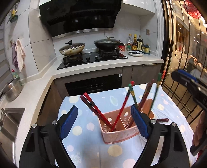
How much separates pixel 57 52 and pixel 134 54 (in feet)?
3.596

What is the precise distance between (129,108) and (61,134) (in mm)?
210

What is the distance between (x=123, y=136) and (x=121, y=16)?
56.24 inches

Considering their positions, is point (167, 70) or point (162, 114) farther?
point (167, 70)

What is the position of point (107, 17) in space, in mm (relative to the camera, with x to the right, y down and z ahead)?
(45, -864, 765)

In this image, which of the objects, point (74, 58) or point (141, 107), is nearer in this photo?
point (141, 107)

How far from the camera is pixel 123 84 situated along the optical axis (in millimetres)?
888

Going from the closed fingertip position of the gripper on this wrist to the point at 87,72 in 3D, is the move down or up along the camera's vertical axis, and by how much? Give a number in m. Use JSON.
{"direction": "up", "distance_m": 0.136}

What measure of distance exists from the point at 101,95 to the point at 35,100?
42.5 centimetres

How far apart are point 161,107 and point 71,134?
1.580 ft

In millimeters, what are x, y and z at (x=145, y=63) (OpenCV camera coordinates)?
(463, -225, 779)

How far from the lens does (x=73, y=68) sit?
68.1cm

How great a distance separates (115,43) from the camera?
0.724 metres

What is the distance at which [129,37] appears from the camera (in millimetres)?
1068

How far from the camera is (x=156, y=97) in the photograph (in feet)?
1.374

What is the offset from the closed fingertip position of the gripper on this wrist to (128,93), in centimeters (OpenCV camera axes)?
(6.4, -1.0, 6.5)

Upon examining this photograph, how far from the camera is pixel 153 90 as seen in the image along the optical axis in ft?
1.530

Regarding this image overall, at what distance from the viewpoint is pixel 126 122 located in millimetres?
274

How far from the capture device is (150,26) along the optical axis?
81.3cm

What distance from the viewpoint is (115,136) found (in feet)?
0.605

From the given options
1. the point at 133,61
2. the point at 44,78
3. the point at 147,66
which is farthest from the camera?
the point at 147,66

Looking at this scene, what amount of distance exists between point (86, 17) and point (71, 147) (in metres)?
1.193

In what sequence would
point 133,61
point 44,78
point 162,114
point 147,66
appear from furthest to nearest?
1. point 147,66
2. point 133,61
3. point 44,78
4. point 162,114

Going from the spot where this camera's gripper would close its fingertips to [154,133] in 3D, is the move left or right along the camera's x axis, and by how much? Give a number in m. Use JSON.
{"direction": "right", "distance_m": 0.047}

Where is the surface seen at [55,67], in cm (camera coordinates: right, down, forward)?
(-54.1, -18.8, 76.8)

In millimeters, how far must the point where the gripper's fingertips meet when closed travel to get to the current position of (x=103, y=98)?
307

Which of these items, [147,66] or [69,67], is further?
[147,66]
